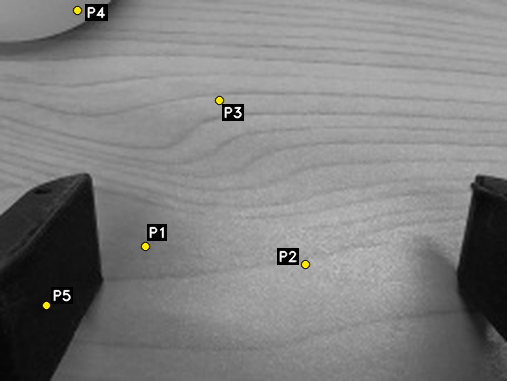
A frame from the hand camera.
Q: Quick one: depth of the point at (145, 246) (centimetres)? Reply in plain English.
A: Close to 10.5 centimeters.
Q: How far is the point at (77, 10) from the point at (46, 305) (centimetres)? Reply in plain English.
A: My estimate is 7.7 centimeters.
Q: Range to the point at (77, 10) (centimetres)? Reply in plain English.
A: Its depth is about 11.7 centimeters.
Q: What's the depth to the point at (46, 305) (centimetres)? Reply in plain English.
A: Approximately 7.1 centimeters.
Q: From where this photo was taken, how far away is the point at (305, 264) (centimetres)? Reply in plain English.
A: 10.4 centimeters, roughly.
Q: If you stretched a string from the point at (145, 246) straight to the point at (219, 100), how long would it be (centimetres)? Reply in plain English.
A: That's roughly 4.2 centimeters.
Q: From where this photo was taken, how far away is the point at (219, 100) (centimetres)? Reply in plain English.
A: Roughly 12.3 centimeters.
